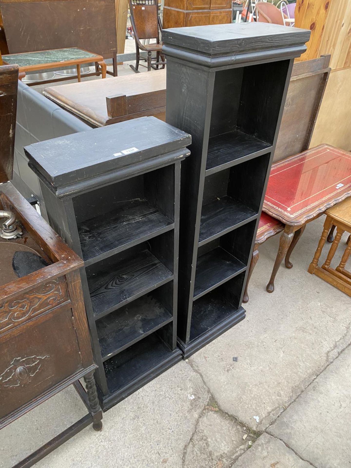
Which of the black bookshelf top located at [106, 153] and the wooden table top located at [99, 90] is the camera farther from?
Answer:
It would be the wooden table top.
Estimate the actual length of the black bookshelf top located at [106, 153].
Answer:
About 45 cm.
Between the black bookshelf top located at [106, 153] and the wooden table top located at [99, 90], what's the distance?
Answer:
My estimate is 109 cm.
